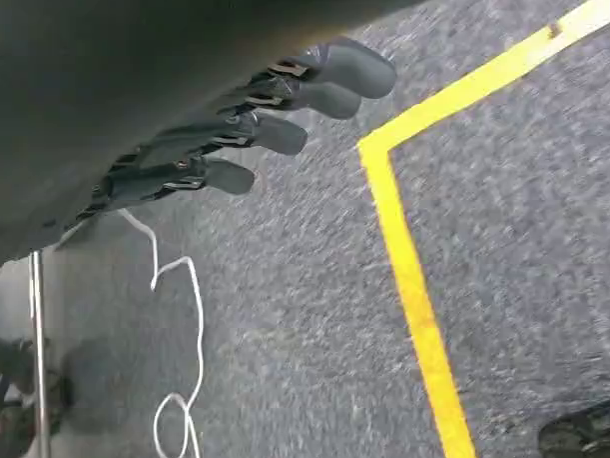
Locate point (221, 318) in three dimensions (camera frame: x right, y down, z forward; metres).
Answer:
(-0.134, 0.143, 0.678)

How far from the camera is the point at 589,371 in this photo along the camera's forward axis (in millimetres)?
370

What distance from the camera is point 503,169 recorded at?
41.7cm

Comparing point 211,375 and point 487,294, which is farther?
point 211,375

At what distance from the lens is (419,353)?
1.555 ft

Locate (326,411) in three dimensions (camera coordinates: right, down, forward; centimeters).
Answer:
(2.8, 23.8, 55.4)

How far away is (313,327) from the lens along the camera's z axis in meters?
0.564

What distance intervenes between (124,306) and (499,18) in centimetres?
79.9

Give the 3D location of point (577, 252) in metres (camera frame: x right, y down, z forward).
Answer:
(0.240, 0.021, 0.377)

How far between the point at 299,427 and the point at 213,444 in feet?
0.668

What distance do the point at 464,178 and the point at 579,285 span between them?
5.65 inches

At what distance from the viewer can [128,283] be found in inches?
33.38

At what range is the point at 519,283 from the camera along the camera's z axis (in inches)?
16.03

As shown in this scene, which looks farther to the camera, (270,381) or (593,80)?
(270,381)

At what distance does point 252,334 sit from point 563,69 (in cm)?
50.0

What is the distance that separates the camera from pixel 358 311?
0.521 meters

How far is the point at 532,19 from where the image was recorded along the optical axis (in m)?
0.402

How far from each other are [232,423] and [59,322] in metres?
0.630

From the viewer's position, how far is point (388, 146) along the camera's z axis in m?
0.492

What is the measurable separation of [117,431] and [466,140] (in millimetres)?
893
